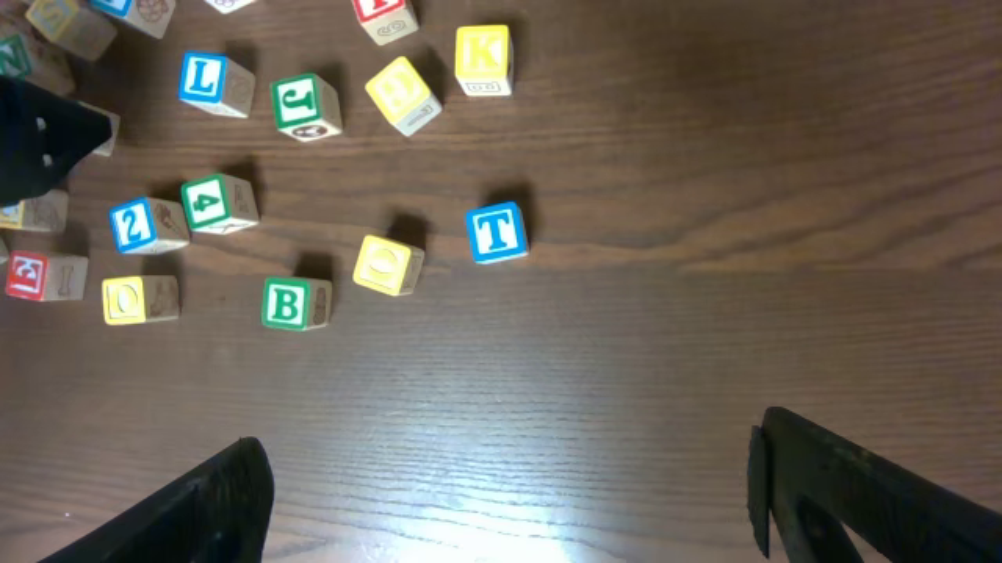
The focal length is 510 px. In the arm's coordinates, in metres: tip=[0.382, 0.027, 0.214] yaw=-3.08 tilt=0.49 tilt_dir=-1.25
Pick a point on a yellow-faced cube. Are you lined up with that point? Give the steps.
Yellow-faced cube: pixel (387, 266)
Where the gripper would land: (546, 351)
Offset right in the image ≈ -0.092 m
Offset up in the image ≈ 0.051 m
Image right, in the arm's axes = (cos(yaw), sin(yaw)) = (cos(-3.08), sin(-3.08)) = (-0.998, -0.062)
Image up, in the arm's axes = (-sin(yaw), cos(yaw)) = (0.062, -0.998)
Move = offset right * image right + offset up * image up = -0.092 * (-0.998, -0.062) + 0.051 * (0.062, -0.998) = (0.095, -0.045) m
Goal = tip + move = (0.382, 0.027) + (0.095, -0.045) = (0.477, -0.018) m
Length of the move = sqrt(0.095^2 + (-0.045)^2) = 0.105 m
Lined up (within 0.02 m)? 0.105 >= 0.02, so no
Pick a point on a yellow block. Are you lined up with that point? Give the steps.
Yellow block: pixel (398, 91)
Where the gripper would land: (546, 351)
Offset right in the image ≈ -0.085 m
Offset up in the image ≈ 0.154 m
Image right, in the arm's axes = (cos(yaw), sin(yaw)) = (cos(-3.08), sin(-3.08)) = (-0.998, -0.062)
Image up, in the arm's axes = (-sin(yaw), cos(yaw)) = (0.062, -0.998)
Move = offset right * image right + offset up * image up = -0.085 * (-0.998, -0.062) + 0.154 * (0.062, -0.998) = (0.094, -0.148) m
Goal = tip + move = (0.382, 0.027) + (0.094, -0.148) = (0.476, -0.121) m
Length of the move = sqrt(0.094^2 + (-0.148)^2) = 0.175 m
Lined up (within 0.02 m)? 0.175 >= 0.02, so no
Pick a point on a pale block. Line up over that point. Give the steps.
Pale block: pixel (304, 96)
Where the gripper would land: (546, 351)
Offset right in the image ≈ -0.144 m
Offset up in the image ≈ 0.154 m
Image right, in the arm's axes = (cos(yaw), sin(yaw)) = (cos(-3.08), sin(-3.08)) = (-0.998, -0.062)
Image up, in the arm's axes = (-sin(yaw), cos(yaw)) = (0.062, -0.998)
Move = offset right * image right + offset up * image up = -0.144 * (-0.998, -0.062) + 0.154 * (0.062, -0.998) = (0.153, -0.145) m
Goal = tip + move = (0.382, 0.027) + (0.153, -0.145) = (0.535, -0.118) m
Length of the move = sqrt(0.153^2 + (-0.145)^2) = 0.211 m
Lined up to begin with (within 0.02 m)? 0.211 >= 0.02, so no
